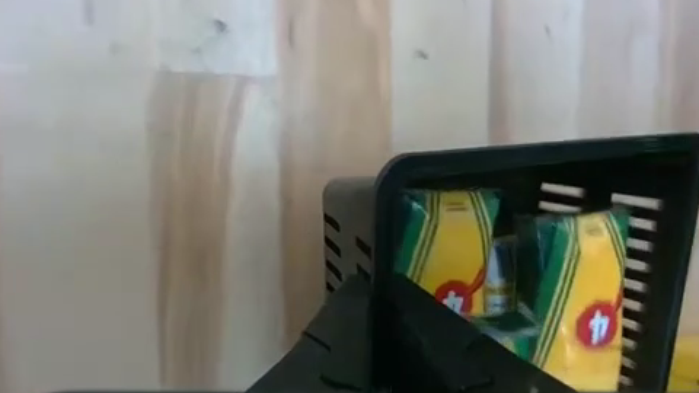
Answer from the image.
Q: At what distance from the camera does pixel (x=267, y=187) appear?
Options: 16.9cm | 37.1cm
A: 16.9cm
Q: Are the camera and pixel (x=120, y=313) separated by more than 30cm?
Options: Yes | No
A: No
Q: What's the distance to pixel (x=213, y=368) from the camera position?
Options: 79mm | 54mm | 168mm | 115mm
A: 168mm
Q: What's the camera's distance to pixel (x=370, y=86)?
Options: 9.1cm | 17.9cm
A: 17.9cm
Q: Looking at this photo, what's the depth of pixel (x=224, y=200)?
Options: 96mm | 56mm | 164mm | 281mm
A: 164mm
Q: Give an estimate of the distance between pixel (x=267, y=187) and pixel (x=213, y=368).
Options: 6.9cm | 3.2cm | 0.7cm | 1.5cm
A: 6.9cm
